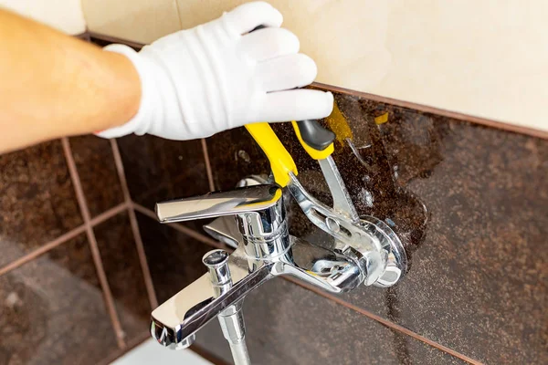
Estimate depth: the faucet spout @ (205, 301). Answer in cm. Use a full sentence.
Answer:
Seen from the camera, the faucet spout @ (205, 301) lies at a depth of 68.5 centimetres.
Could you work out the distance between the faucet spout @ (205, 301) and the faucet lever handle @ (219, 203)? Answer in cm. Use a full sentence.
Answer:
A string stretched from the faucet spout @ (205, 301) to the faucet lever handle @ (219, 203) would measure 7.2 centimetres.
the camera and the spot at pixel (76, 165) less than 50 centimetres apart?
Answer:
No
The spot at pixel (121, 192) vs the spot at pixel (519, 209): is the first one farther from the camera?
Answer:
Yes
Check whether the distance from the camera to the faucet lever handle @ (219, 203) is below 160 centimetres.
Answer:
Yes
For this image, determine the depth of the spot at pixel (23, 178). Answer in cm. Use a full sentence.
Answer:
From the lens, the spot at pixel (23, 178) is about 83.7 centimetres away.
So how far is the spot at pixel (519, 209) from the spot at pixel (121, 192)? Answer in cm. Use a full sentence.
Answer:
The distance of the spot at pixel (519, 209) from the spot at pixel (121, 192) is about 44.6 centimetres.
